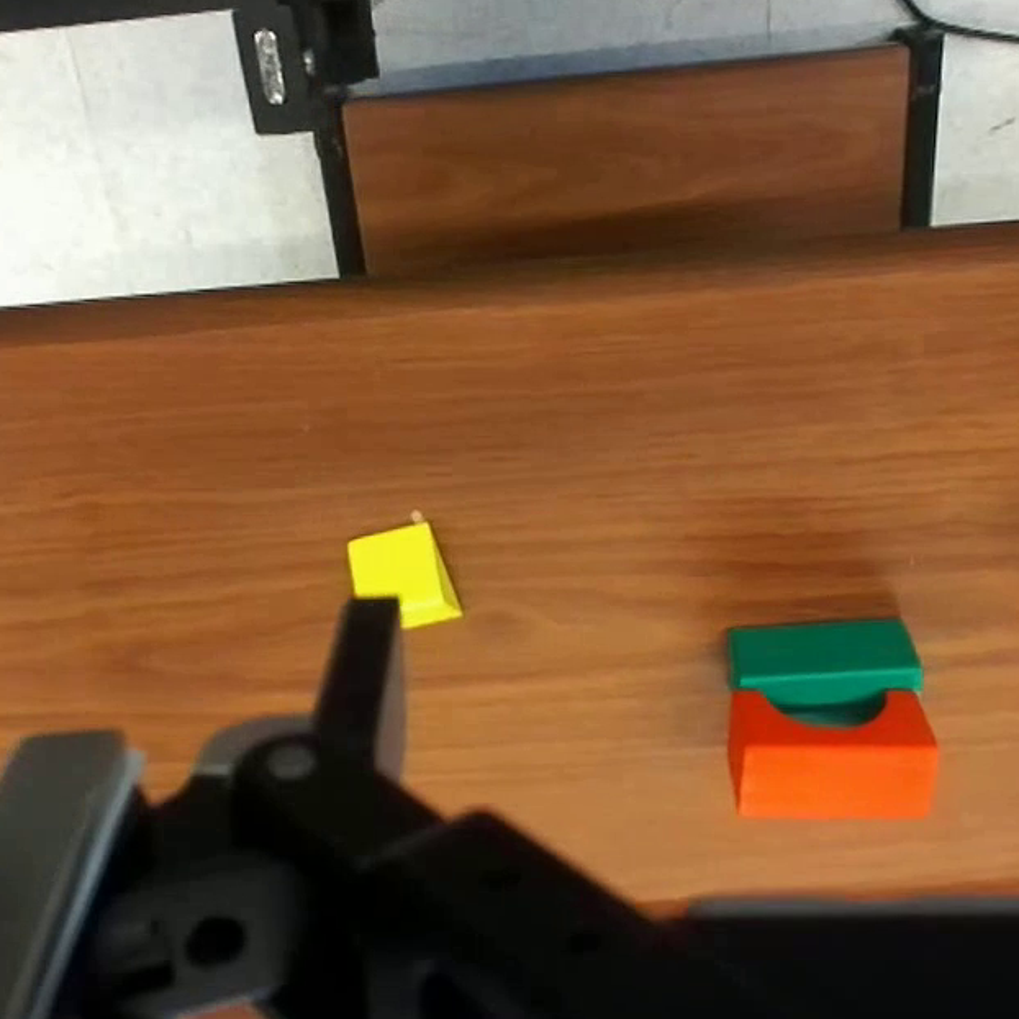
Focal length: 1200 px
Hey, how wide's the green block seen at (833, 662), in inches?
Roughly 1.2 in.
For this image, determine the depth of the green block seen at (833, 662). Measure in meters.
Approximately 0.403 m.
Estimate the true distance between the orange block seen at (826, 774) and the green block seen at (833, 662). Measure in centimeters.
Around 4.1 cm.
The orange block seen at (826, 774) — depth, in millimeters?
Estimated at 380 mm.
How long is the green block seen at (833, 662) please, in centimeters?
6.3 cm end to end.
